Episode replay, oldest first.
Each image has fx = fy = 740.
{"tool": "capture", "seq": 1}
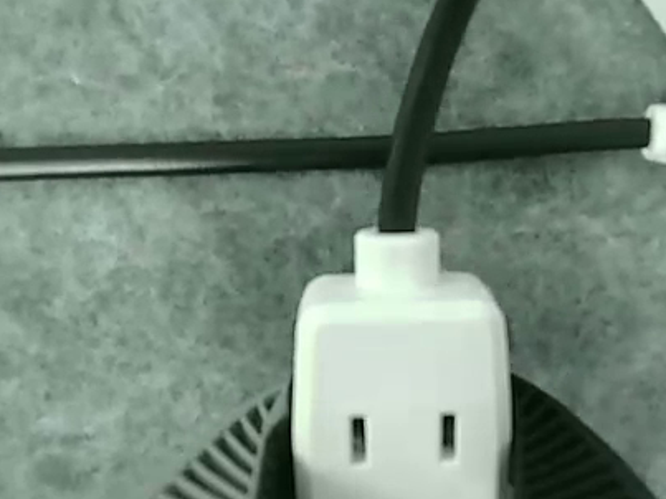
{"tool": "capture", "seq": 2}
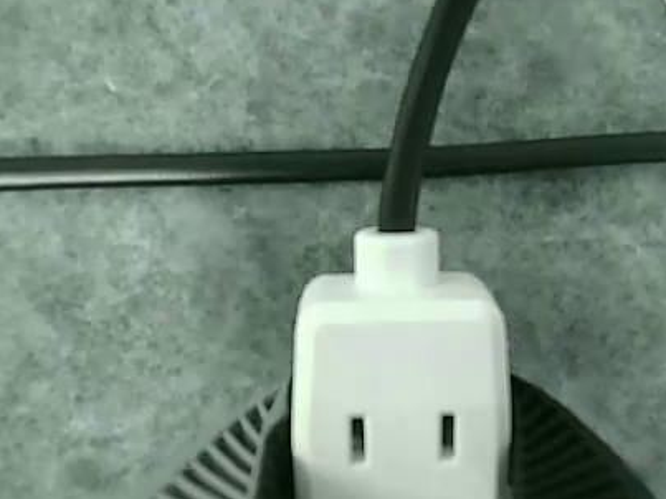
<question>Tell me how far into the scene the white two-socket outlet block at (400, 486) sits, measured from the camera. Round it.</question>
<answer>10 cm.</answer>
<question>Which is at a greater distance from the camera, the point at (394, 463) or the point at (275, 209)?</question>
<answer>The point at (275, 209).</answer>
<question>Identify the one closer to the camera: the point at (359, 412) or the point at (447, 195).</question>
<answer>The point at (359, 412).</answer>
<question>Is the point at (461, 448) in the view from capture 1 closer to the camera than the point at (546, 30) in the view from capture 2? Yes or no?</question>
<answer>Yes.</answer>
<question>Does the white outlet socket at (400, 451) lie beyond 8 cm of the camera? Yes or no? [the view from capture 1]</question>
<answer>Yes.</answer>
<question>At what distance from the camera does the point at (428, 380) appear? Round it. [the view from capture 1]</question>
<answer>10 cm.</answer>
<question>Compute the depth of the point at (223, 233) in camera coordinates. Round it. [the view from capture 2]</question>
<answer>13 cm.</answer>
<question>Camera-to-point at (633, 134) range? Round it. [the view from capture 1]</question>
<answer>12 cm.</answer>
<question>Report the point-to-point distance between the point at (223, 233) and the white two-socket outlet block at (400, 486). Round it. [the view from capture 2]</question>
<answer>5 cm.</answer>
